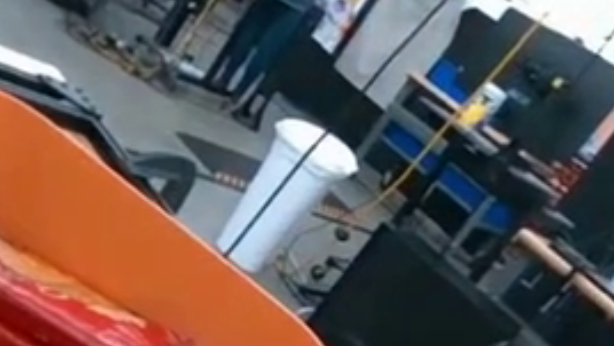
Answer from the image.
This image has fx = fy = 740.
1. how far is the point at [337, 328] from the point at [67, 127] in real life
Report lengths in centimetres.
226.4 centimetres
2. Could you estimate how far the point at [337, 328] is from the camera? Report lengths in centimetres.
293.2 centimetres
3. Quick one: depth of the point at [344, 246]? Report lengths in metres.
3.685 metres
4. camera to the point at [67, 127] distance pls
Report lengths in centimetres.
80.5 centimetres
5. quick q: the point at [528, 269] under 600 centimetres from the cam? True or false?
true
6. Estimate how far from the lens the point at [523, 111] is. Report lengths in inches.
125.5 inches
